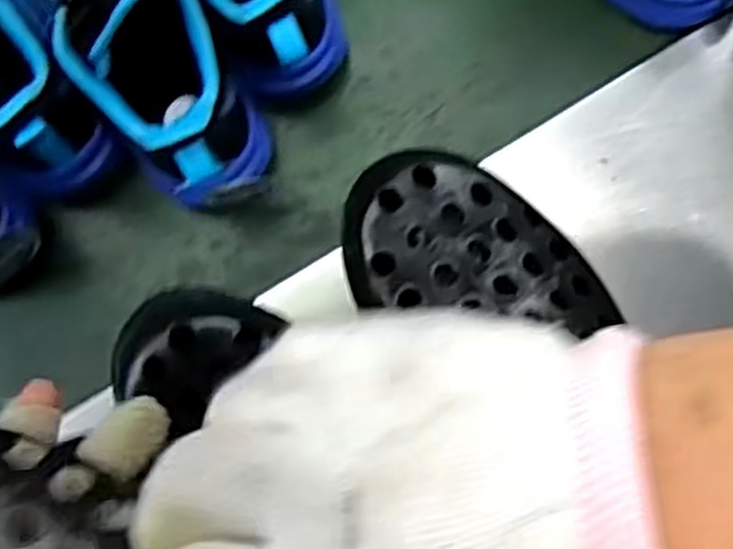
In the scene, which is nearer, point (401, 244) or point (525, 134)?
point (401, 244)

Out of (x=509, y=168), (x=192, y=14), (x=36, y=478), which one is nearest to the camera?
(x=36, y=478)

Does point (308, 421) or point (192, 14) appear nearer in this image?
point (308, 421)

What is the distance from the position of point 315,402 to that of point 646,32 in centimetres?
47.8

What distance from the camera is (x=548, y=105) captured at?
1.894 feet

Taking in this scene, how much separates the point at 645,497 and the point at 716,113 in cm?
46.7

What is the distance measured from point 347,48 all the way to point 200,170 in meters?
0.170

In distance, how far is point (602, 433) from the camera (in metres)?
0.159

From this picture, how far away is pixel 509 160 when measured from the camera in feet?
1.810

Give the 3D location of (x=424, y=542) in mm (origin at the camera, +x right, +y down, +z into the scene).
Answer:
(11, 47, 158)

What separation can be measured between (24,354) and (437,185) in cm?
38.4

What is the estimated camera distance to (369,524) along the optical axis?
0.529 feet

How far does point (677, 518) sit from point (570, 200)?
413 millimetres

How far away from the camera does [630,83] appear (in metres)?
0.567

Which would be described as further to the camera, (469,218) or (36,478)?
(469,218)

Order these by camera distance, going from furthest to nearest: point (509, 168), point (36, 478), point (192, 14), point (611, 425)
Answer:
point (509, 168) > point (192, 14) > point (36, 478) > point (611, 425)

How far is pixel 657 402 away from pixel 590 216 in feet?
1.305

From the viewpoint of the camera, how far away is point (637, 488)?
0.154 m

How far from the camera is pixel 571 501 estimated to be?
15.5 centimetres

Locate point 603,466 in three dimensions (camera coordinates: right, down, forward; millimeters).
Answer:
(43, 34, 156)

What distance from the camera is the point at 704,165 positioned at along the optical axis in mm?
555

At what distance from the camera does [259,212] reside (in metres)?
0.589

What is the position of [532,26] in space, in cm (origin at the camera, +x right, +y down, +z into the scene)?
(11.7, -17.5, 58.3)
